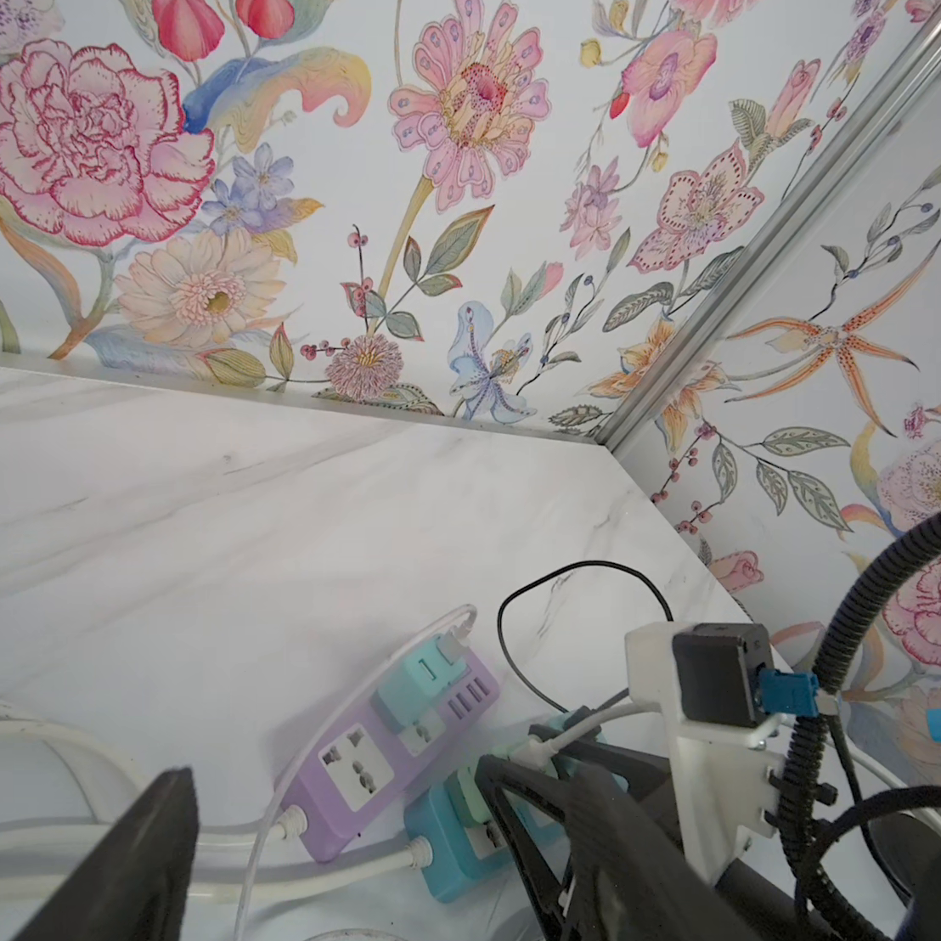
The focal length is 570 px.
Prompt: depth from camera for the blue strip
a: 18.2 cm
b: 77.8 cm
c: 29.5 cm
d: 47.9 cm
Response: c

Prompt: What's the horizontal offset of the blue strip from the tool tip in this view?
a: 3.2 cm to the right
b: 3.2 cm to the left
Response: a

Prompt: how much up/down does the arm need to go, in the gripper's frame, to face the blue strip straight on
a: 21.2 cm down
b: 21.2 cm up
Response: a

